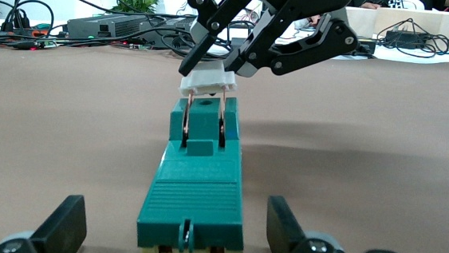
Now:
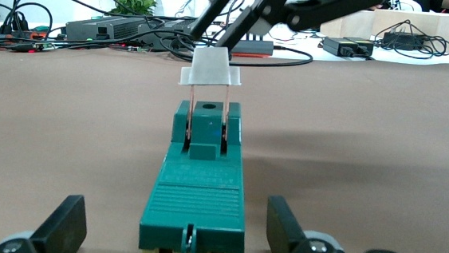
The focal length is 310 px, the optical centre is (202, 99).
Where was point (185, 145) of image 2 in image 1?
[183, 142]
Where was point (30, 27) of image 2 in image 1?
[32, 24]
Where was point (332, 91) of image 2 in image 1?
[333, 89]
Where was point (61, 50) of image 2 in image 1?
[63, 48]
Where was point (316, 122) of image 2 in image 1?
[316, 120]
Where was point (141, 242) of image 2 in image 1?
[139, 239]
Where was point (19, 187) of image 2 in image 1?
[20, 184]
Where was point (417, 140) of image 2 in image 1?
[417, 138]
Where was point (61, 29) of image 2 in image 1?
[62, 26]
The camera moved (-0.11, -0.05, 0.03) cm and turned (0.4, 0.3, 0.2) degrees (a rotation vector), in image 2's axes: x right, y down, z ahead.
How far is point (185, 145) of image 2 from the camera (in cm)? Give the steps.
In image 1: (183, 142)
Lens distortion: small
Corrected for the turn = (183, 142) rotated by (-0.4, -0.3, -0.2) degrees = (182, 144)
Parallax in x = 182 - 185 = -3 px, too small to triangulate
Depth by eye ≈ 18.7 cm
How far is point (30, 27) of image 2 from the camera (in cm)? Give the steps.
In image 1: (32, 24)
Lens distortion: small
Corrected for the turn = (32, 24) rotated by (-0.4, -0.3, -0.2) degrees = (30, 27)
Parallax in x = 30 - 30 = 0 px, too small to triangulate
Depth by eye ≈ 86.8 cm
